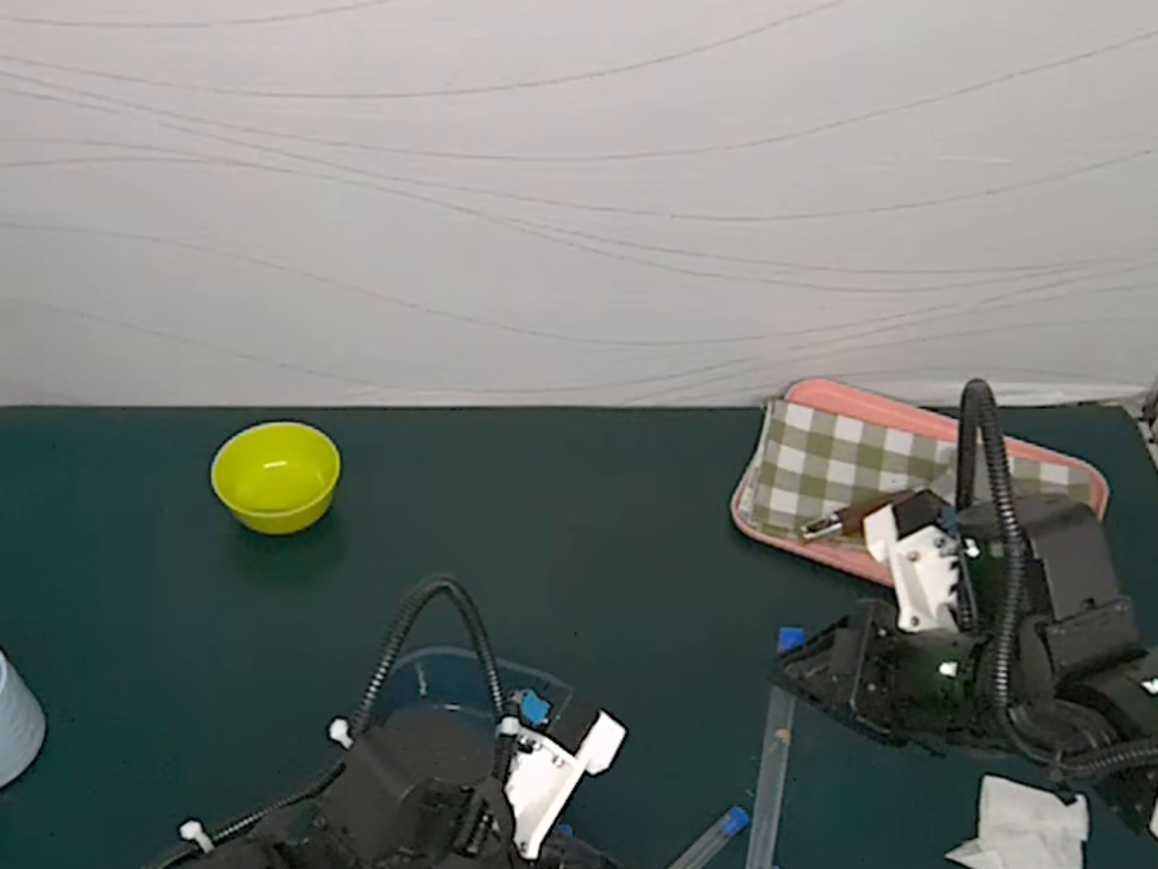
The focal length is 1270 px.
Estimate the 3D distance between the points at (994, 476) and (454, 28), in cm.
57.1
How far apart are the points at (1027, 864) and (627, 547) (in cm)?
42.1
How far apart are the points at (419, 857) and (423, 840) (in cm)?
1.2
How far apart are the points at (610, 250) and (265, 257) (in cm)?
31.2
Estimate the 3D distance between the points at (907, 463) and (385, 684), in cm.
73.5
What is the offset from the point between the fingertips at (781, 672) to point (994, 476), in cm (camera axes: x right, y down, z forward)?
6.3, -11.6, -19.2
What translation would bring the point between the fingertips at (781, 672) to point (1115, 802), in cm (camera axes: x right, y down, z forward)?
10.4, 3.3, -22.8
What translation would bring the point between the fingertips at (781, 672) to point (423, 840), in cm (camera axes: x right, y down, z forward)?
-21.3, 6.1, -18.0
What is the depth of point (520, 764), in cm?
69.9
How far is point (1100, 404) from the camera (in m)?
1.273
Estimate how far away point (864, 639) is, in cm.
69.6
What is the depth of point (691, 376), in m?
1.223
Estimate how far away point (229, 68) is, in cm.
99.8
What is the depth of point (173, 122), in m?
1.040
